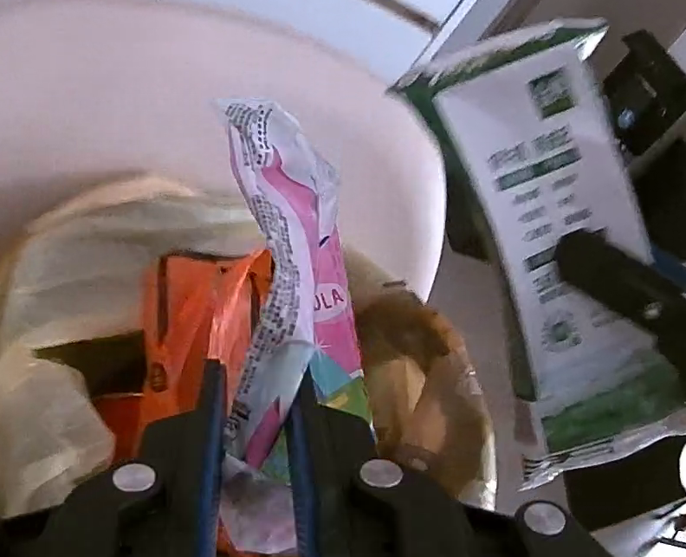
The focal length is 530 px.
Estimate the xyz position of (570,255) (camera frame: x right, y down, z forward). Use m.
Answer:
(0.074, -0.007, 0.161)

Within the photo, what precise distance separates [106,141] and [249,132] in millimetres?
120

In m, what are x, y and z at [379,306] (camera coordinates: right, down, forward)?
(0.020, 0.015, 0.285)

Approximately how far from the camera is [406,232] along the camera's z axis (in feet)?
1.083

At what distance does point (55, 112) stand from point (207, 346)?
0.115 m

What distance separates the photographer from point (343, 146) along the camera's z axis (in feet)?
0.927

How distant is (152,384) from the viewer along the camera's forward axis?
19.2 cm

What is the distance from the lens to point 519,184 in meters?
0.162

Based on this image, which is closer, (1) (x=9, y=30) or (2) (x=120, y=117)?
(1) (x=9, y=30)

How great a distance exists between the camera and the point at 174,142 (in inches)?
9.13

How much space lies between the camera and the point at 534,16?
86.22 inches

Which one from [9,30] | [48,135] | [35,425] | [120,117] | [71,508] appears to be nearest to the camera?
[71,508]

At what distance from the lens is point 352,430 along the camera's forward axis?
0.096 m

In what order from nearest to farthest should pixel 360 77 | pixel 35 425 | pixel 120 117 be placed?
1. pixel 35 425
2. pixel 120 117
3. pixel 360 77

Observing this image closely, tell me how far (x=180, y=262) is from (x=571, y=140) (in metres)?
0.167

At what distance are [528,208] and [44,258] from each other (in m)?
0.177

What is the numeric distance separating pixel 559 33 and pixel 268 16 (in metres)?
0.662

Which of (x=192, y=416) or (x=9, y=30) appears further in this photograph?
(x=9, y=30)

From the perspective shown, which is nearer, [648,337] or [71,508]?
[71,508]

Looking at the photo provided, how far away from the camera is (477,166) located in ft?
0.543

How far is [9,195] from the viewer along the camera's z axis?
0.612ft

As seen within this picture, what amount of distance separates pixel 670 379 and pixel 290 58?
220 millimetres

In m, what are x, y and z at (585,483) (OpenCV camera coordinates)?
(0.831, 0.679, 1.557)
